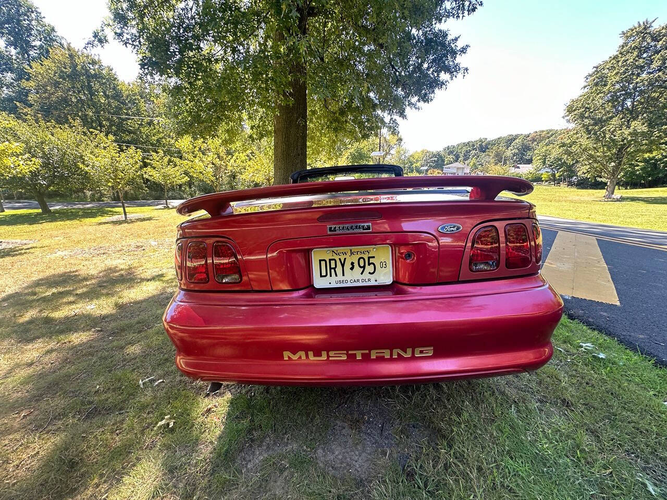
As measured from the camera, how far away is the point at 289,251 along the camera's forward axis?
4.28ft

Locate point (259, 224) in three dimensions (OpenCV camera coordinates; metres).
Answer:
(-0.36, -0.12, 1.30)

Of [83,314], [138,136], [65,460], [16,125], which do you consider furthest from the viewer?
[138,136]

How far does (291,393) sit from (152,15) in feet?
18.5

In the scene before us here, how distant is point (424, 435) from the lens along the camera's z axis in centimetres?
150

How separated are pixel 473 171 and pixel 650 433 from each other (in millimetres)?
67038

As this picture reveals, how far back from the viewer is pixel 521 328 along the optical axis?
47.7 inches

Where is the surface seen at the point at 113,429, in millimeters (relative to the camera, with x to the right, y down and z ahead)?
(-1347, 1099, 1618)

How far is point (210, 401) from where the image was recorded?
182 centimetres

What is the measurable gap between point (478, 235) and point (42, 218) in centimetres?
2014

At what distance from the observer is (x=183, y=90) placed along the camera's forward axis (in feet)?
14.5

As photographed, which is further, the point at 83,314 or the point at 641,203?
the point at 641,203

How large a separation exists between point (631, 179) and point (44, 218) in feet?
174

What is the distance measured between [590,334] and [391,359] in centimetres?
240

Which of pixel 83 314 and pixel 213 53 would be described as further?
pixel 213 53

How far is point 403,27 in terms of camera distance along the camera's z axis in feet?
11.4

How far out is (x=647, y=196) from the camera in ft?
72.8

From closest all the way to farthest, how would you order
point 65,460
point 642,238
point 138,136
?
point 65,460, point 642,238, point 138,136

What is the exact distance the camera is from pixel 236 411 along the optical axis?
5.61 feet

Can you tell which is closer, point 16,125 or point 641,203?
point 16,125

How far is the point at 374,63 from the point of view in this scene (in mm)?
4031

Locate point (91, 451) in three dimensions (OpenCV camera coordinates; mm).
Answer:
(-1355, 1133, 1483)

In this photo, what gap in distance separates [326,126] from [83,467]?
6.49m
